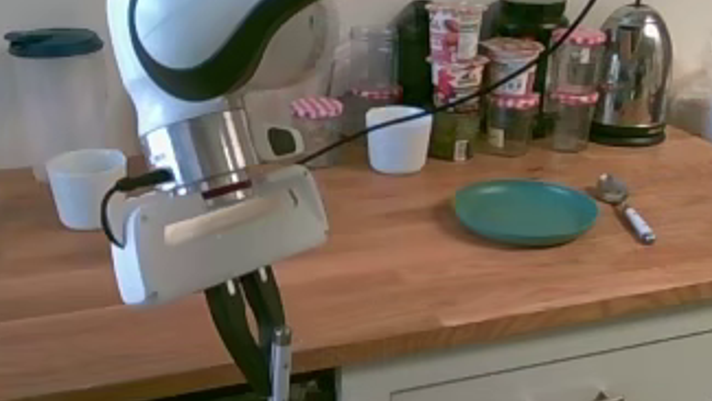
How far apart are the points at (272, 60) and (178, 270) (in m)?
0.173
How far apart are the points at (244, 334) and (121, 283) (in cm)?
10.7
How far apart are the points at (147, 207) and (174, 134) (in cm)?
6.1
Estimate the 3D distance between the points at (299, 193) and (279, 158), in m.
0.043
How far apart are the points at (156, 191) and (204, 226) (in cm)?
4.5
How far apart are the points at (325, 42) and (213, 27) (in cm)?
13.0
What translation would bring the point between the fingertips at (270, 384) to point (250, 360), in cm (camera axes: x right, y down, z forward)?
-1.5, -2.3, -1.9
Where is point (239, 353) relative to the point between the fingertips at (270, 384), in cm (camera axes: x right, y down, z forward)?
-2.4, -2.7, -1.4
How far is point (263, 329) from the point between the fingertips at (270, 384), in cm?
4.5
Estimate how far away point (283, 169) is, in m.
0.722
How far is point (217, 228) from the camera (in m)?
0.677
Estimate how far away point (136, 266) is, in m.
0.624
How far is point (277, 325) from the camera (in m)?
0.712
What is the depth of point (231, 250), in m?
0.682
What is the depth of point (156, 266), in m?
0.633
